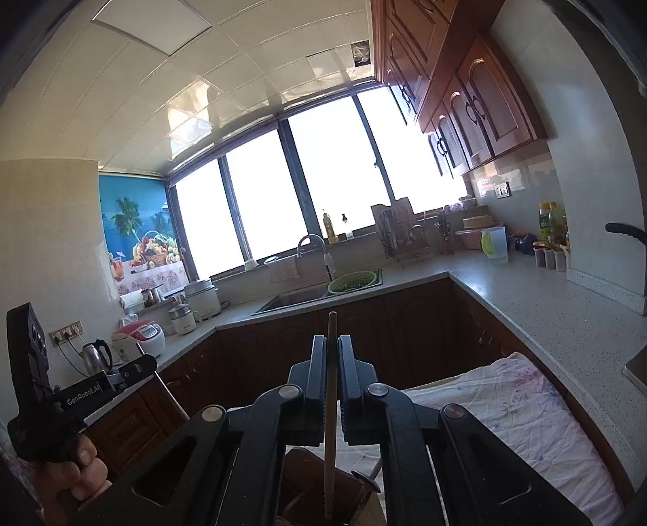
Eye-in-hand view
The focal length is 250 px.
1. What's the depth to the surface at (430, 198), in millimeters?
About 1762 mm from the camera.
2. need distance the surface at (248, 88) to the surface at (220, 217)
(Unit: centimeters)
About 122 cm, straight-line.
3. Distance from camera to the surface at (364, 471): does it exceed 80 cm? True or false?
False.
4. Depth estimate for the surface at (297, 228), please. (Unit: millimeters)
Its depth is about 2045 mm.
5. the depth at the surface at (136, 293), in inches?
Depth: 57 in.
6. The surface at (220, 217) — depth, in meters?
Around 2.14 m.
